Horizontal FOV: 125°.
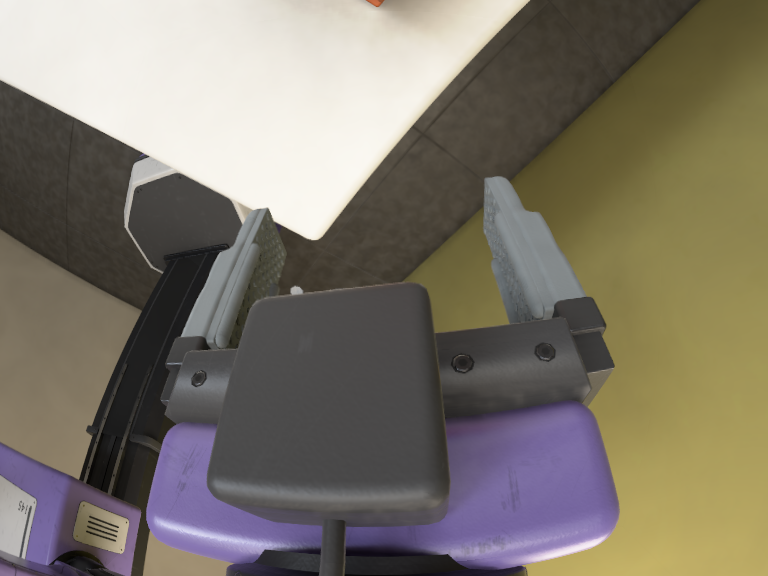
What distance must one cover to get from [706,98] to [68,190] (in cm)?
211.5

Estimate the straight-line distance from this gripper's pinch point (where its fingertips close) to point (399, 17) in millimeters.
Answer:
147

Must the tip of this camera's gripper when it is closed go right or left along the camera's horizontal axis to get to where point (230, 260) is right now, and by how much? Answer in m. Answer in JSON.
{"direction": "left", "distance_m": 0.055}

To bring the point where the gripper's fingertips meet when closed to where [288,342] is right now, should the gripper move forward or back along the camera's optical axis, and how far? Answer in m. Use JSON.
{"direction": "back", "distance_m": 0.104}

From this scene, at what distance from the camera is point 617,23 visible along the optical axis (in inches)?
25.59

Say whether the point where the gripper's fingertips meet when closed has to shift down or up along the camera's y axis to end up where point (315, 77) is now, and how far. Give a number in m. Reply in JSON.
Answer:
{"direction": "up", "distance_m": 0.114}

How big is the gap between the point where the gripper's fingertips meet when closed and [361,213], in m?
1.03

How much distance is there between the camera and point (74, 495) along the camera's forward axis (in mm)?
286

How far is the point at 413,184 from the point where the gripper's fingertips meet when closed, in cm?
97.7

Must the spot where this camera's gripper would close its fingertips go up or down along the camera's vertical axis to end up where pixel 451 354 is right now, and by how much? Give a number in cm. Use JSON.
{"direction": "down", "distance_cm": 4.6}

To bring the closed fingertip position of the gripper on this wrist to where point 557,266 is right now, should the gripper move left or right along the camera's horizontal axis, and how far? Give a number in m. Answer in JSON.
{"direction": "right", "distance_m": 0.054}

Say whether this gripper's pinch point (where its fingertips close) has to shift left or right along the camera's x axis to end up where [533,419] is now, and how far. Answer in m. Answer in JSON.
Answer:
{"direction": "right", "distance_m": 0.030}

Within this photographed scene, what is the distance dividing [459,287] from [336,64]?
900mm

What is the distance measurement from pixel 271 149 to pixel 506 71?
2.813 feet

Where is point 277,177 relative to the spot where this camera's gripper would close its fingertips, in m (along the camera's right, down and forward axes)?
(-0.084, -0.058, 0.114)

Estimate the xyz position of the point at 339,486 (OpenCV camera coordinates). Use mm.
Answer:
(-5, 22, 35)

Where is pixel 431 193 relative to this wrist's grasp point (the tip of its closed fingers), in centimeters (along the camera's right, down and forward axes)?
(15.6, -27.3, 94.9)

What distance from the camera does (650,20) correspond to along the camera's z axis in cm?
61.4

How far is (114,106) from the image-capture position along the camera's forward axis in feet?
0.68

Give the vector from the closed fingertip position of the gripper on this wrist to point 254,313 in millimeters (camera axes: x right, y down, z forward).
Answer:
(-19, 36, -98)
